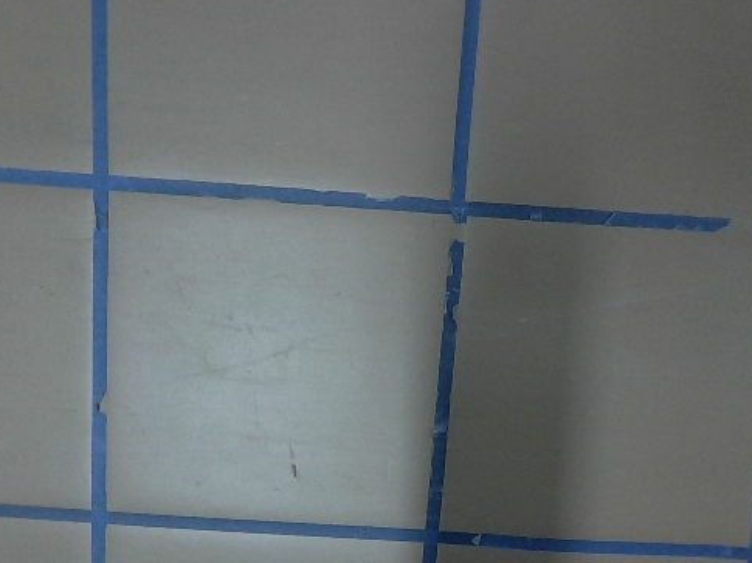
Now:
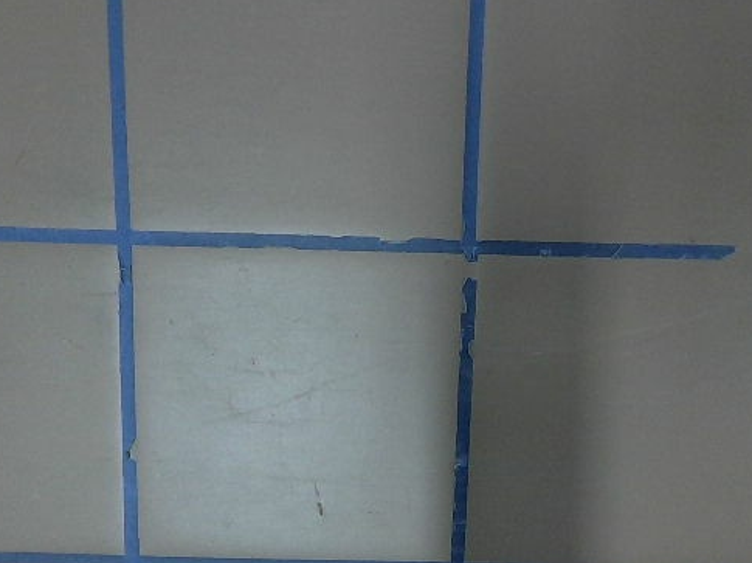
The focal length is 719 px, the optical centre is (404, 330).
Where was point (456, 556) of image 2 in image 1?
[431, 523]
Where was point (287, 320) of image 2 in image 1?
[267, 275]
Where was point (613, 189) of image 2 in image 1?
[608, 155]
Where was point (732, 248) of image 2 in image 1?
[727, 222]
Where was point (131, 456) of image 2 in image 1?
[100, 409]
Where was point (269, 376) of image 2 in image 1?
[246, 332]
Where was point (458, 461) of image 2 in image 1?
[437, 427]
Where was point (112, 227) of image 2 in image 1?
[89, 170]
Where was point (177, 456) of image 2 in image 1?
[149, 411]
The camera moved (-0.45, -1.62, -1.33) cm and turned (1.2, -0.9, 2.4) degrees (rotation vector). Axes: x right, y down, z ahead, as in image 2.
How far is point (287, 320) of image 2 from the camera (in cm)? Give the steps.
Match in image 1: (267, 275)
Lens distortion: small
Without the rotation = (267, 275) rotated by (-1.2, 0.9, -2.4) degrees = (277, 296)
Shift in y = 296 − 320 = -24 px
Pixels from centre = 296 − 330 = -34 px
Depth = (focal length × move down − pixels from centre × move ahead) / shift = (719 × (-1.62) − (-34) × (-1.33)) / (-24) = (-1164.78 − 45.22) / (-24) = -1210 / (-24) = 50.4 cm
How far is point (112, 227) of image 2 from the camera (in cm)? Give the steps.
Match in image 1: (89, 170)
Lens distortion: small
Without the rotation = (89, 170) rotated by (-1.2, 0.9, -2.4) degrees = (98, 200)
Shift in y = 200 − 227 = -27 px
Pixels from centre = 200 − 330 = -130 px
Depth = (focal length × move down − pixels from centre × move ahead) / shift = (719 × (-1.62) − (-130) × (-1.33)) / (-27) = (-1164.78 − 172.9) / (-27) = -1337.68 / (-27) = 49.5 cm
